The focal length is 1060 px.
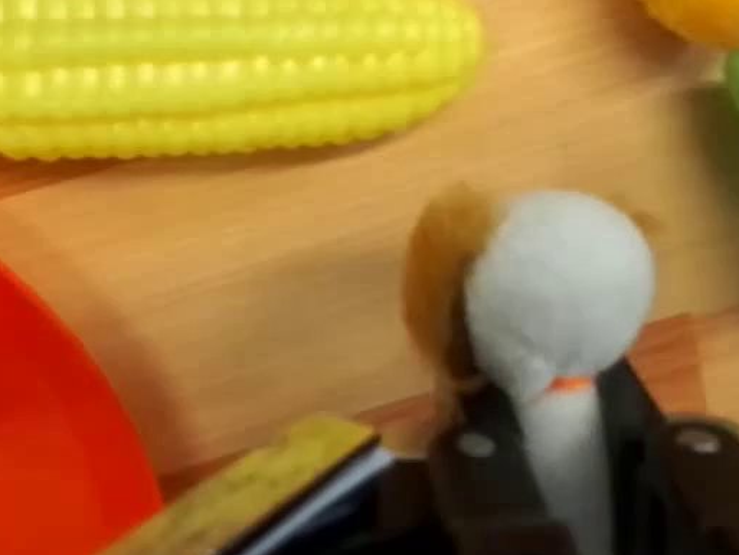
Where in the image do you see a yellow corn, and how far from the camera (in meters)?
[189,55], 0.170 meters

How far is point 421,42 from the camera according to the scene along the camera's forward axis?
17.9cm

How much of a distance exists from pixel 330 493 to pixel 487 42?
11.3 centimetres

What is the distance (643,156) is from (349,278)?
6.2 cm

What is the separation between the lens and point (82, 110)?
0.171 m

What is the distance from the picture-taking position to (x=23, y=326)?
187 mm

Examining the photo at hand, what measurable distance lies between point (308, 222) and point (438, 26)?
0.046 meters

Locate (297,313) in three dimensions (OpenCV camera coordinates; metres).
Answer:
(-0.014, 0.007, 0.207)

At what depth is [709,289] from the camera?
0.705 feet

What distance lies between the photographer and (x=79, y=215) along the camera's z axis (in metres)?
0.197

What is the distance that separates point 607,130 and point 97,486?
11.9 centimetres

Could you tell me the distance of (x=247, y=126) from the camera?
180 mm

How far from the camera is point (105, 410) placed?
18.9 cm

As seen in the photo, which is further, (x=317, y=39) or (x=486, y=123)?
(x=486, y=123)

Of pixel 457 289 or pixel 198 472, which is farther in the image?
pixel 198 472

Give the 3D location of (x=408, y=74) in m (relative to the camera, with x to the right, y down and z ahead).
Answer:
(0.007, -0.035, 0.181)

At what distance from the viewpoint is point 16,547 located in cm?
19.9

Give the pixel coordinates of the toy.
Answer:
(562, 284)
